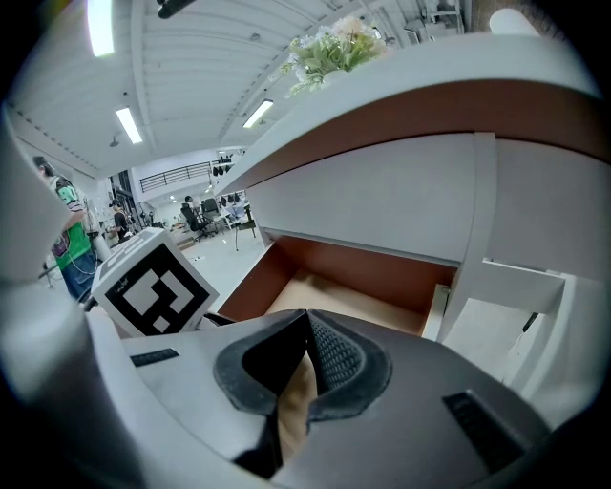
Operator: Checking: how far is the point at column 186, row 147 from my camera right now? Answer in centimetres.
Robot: About 296.2 centimetres
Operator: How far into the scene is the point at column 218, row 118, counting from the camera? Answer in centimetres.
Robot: About 249.0 centimetres
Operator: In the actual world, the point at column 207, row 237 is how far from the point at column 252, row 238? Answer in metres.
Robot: About 1.842 metres
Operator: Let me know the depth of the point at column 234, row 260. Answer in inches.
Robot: About 70.7 inches
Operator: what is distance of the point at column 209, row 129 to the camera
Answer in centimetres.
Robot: About 278.4 centimetres
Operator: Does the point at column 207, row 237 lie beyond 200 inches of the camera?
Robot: No
